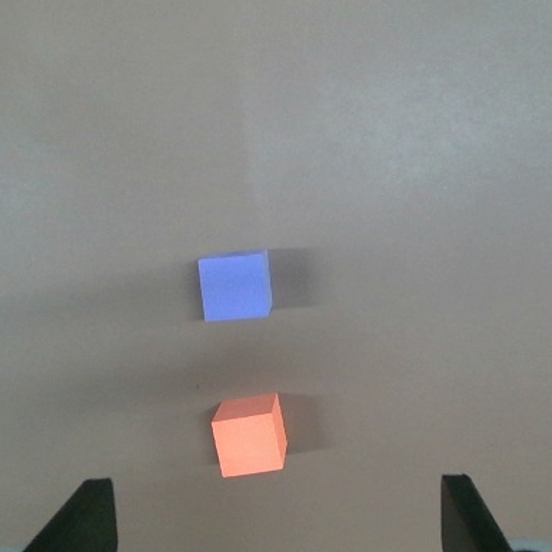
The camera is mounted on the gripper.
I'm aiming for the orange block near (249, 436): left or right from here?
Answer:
Left.
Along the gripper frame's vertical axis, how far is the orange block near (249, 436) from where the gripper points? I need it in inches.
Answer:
5.3 inches down.
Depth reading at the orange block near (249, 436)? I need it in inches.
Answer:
21.5 inches.
